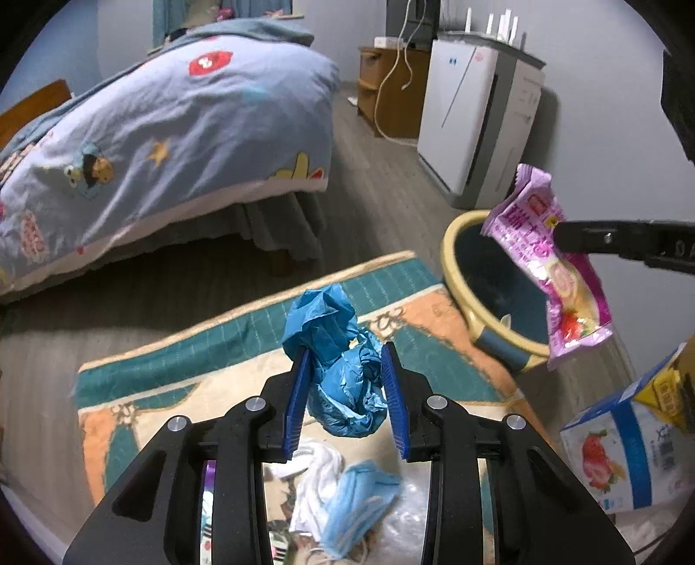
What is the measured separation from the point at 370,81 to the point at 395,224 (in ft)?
3.154

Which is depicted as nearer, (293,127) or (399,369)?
(399,369)

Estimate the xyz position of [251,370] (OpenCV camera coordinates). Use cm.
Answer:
(-9.9, 8.5, 25.3)

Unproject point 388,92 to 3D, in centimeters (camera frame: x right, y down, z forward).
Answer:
(19.4, -92.7, 101.8)

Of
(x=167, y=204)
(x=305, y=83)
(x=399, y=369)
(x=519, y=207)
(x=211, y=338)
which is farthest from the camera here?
(x=167, y=204)

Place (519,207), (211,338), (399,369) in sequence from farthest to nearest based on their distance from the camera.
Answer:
(211,338) > (519,207) > (399,369)

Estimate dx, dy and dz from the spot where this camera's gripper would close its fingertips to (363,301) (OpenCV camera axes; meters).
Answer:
(0.018, -0.019, 0.174)

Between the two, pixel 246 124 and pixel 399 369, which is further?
pixel 246 124

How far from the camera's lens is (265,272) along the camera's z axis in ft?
2.093

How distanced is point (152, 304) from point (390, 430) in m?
0.651

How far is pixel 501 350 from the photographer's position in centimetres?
24.7

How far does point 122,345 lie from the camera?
48.1 cm

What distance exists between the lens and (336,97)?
188.0 centimetres

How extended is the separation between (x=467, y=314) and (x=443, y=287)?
0.053m

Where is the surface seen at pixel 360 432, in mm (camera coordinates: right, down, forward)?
(6, 69, 113)

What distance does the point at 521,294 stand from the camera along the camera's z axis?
440 mm

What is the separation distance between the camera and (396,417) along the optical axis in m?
0.081

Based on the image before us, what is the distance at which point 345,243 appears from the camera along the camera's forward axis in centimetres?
70.9

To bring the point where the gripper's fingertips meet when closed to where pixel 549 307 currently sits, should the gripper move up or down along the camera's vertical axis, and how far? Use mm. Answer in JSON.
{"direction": "up", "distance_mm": 23}

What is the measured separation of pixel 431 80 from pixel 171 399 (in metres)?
1.139

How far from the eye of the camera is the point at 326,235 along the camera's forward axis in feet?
2.382

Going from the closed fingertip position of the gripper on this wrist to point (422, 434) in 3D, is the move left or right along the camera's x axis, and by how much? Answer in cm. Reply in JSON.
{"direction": "right", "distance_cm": 2.2}

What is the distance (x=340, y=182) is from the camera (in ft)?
2.997

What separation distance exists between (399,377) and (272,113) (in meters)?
0.350

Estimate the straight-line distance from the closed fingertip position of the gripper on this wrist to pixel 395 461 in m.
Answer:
0.148

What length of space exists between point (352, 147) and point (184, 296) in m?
0.968

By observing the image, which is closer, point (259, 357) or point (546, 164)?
point (259, 357)
